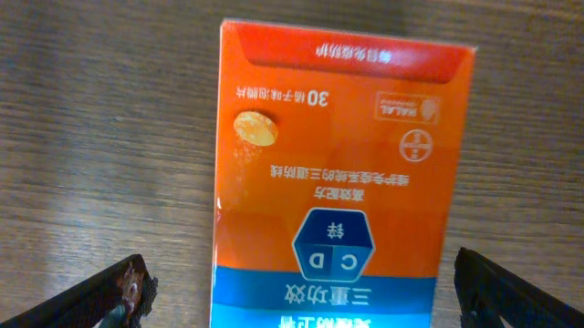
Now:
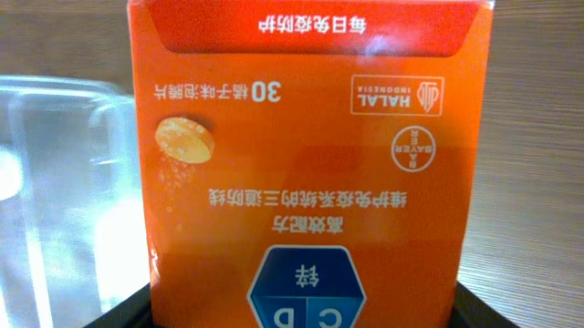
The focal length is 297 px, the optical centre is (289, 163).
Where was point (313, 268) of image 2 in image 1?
moved
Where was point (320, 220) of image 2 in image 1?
moved
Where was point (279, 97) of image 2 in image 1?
moved
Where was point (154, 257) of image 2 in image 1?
moved
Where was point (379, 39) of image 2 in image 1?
moved
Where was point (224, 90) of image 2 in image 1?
moved
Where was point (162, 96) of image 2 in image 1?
moved
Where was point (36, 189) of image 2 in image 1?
out of view
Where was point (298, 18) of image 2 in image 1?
moved
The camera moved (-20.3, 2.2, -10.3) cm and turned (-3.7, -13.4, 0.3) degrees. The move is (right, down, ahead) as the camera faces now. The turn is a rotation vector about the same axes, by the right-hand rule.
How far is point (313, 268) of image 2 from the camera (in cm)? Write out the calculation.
Same point in image 1: it moved, so can't triangulate
Depth by eye ≈ 6.0 cm
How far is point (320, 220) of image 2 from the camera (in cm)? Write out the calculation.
Same point in image 1: it moved, so can't triangulate
Depth by eye ≈ 5.9 cm
